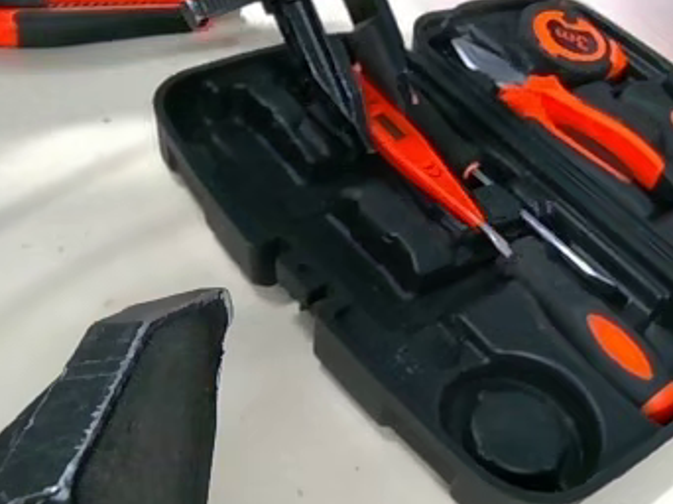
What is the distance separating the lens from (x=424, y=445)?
0.252 metres

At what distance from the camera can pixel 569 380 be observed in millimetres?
267

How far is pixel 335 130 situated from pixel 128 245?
0.098 m

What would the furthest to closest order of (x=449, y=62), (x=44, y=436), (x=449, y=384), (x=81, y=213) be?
1. (x=449, y=62)
2. (x=81, y=213)
3. (x=449, y=384)
4. (x=44, y=436)

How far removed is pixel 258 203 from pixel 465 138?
0.344 feet

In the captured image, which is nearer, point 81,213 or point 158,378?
point 158,378

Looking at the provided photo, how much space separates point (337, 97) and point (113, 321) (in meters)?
0.251

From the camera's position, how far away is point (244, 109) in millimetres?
346

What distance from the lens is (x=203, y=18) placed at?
0.408m

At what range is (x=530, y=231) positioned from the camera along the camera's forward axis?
0.322m

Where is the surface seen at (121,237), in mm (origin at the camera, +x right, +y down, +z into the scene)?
(-81, -5, 307)

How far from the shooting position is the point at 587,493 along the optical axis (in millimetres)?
227

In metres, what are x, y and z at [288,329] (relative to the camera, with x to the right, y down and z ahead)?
(-0.017, 0.029, 0.290)

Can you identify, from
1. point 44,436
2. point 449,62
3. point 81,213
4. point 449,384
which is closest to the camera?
point 44,436

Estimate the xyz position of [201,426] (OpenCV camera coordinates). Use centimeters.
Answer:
(-1.5, 1.9, 8.8)

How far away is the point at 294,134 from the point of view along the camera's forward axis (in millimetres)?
333

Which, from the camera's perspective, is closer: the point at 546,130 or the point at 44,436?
the point at 44,436

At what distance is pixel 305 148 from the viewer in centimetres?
32.9

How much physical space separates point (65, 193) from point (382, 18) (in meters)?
0.145

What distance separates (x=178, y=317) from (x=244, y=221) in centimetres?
21.7

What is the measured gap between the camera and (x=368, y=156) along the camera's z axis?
0.336 m

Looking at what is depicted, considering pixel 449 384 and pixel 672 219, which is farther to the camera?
pixel 672 219

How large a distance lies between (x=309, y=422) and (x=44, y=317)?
9.7 cm
